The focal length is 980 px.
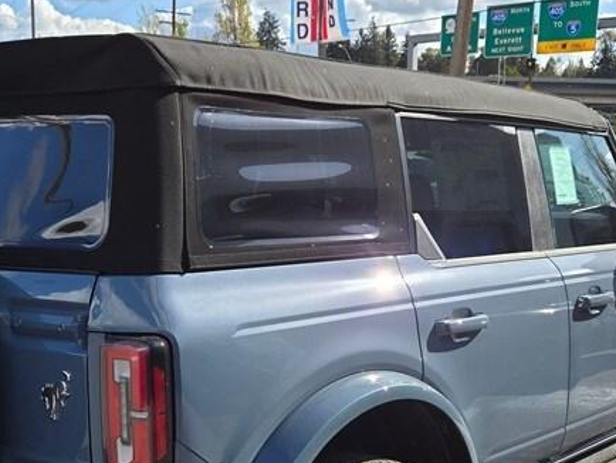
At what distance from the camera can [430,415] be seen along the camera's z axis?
3.00 m

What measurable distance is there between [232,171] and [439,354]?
2.91 feet

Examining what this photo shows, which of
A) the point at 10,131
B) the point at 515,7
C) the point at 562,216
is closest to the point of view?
the point at 10,131

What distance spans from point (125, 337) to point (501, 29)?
3838 cm

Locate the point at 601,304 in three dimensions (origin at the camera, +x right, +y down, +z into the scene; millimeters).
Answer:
(1122, 287, 3845)

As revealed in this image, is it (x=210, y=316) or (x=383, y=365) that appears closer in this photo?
(x=210, y=316)

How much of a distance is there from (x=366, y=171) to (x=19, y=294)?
3.72 ft

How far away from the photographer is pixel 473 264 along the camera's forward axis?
129 inches

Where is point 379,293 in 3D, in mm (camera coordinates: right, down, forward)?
(205, 181, 2848)

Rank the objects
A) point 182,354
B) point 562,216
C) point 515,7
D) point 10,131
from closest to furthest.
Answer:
point 182,354
point 10,131
point 562,216
point 515,7

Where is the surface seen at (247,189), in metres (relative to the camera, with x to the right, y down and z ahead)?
(-0.16, -0.11, 2.67)

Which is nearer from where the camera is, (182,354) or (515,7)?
(182,354)

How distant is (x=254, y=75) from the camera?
8.92 feet

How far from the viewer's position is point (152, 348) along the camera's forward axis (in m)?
2.26

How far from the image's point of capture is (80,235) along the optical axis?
251 centimetres

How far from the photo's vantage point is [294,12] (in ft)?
75.0

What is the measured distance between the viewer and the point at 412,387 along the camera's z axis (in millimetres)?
2836

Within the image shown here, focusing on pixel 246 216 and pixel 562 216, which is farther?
pixel 562 216

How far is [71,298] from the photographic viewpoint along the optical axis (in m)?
2.37

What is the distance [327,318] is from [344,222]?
38 cm

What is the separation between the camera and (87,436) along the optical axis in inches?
91.2

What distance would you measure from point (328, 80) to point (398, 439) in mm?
1126

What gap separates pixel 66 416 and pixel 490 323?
4.86 feet
